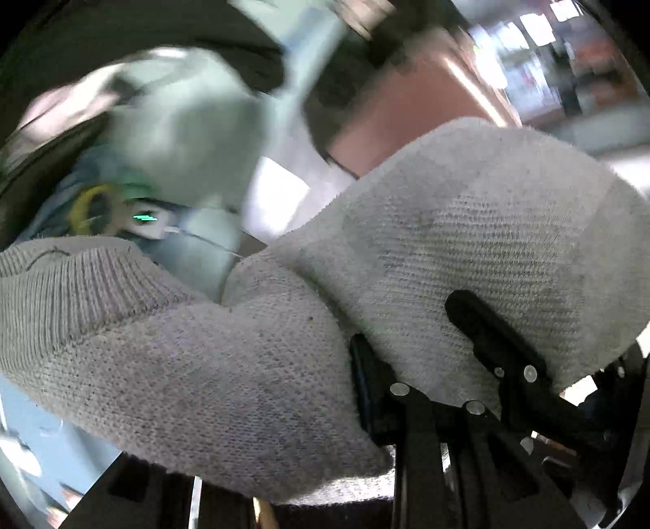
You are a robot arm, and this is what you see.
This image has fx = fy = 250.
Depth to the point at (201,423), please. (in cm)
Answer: It's about 6.1 cm away.
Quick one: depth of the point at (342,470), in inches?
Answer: About 3.0 in.
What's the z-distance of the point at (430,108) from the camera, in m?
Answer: About 0.533 m.
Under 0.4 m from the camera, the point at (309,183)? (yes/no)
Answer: no
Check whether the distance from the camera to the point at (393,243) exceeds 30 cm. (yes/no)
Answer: no
